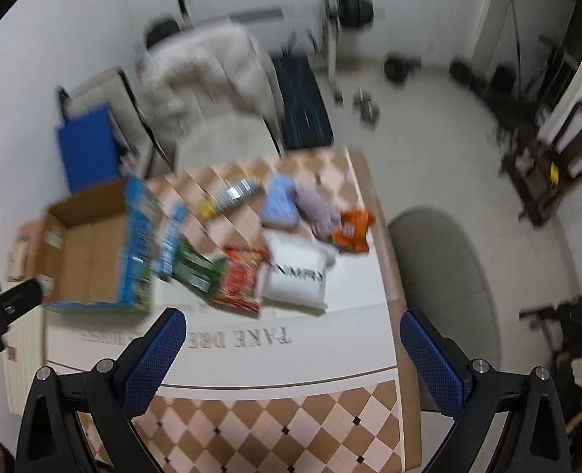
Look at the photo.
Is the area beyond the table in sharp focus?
No, the background beyond the table looks blurry.
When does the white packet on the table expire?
The photo doesn't show an expiry date I can read, so I can't tell.
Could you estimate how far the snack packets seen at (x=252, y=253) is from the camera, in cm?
Roughly 45.2 cm.
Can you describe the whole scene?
Several small, colourful packets are grouped on a table with a pale surface and a brown-and-white diamond pattern. An open cardboard box with a blue side sits at the left, and dark gripper fingers reach in from the bottom. Behind the table are chairs and a light grey floor.
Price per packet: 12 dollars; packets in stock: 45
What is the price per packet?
12 dollars
